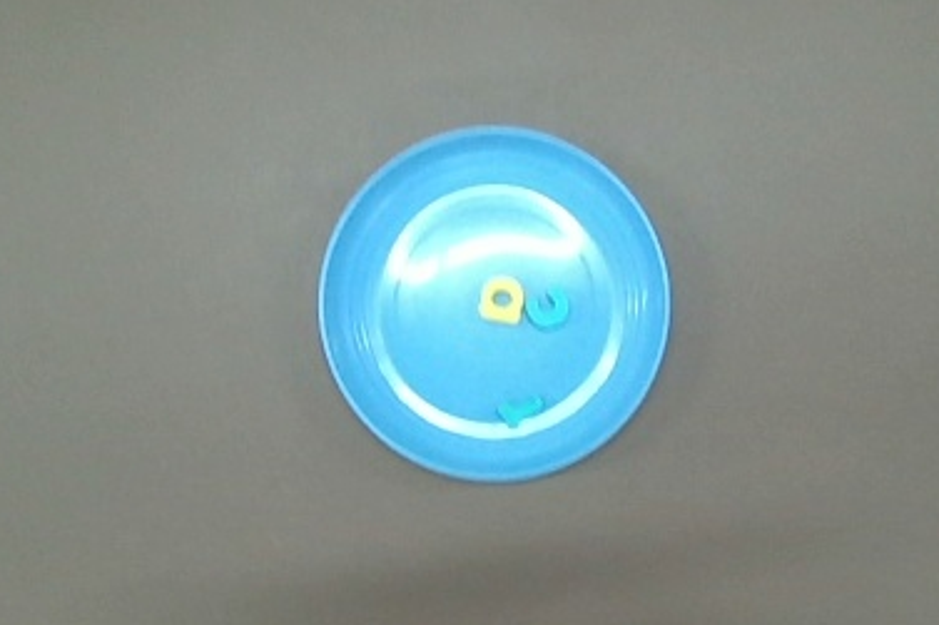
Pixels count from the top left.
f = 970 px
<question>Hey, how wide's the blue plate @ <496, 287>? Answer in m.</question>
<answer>Approx. 0.197 metres</answer>
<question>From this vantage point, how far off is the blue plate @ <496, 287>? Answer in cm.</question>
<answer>Approx. 55.7 centimetres</answer>
